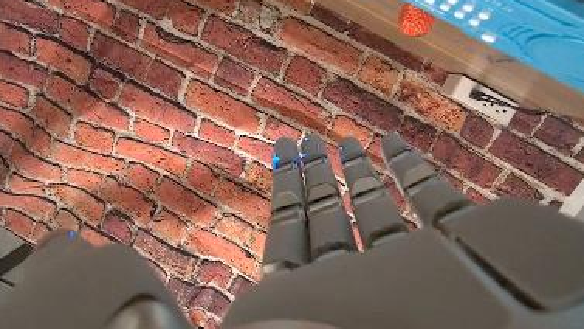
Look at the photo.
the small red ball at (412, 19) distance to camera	409 millimeters
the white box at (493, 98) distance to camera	689 millimeters
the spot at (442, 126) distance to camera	810 millimeters
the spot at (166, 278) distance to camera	867 millimeters
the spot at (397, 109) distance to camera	790 millimeters
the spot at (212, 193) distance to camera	856 millimeters
